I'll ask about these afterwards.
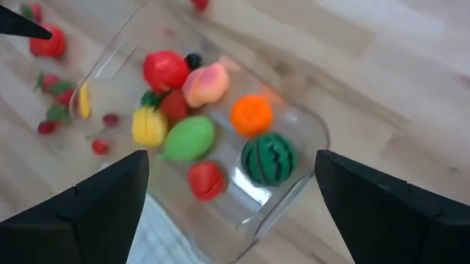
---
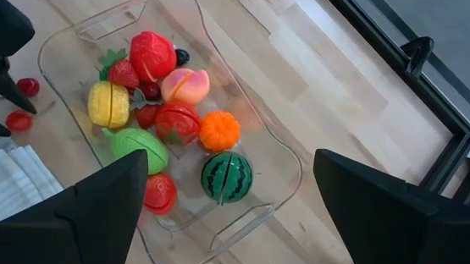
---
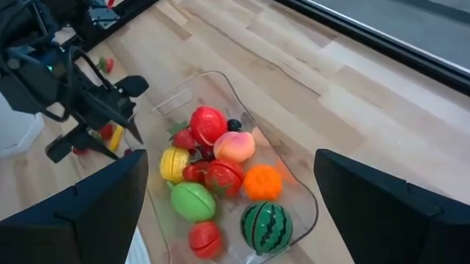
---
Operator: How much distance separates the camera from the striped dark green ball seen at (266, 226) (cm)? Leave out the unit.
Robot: 31.3
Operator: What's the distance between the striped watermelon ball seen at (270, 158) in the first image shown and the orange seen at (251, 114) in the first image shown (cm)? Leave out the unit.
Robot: 6.0
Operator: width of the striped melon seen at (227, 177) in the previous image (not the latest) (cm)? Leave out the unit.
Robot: 6.0
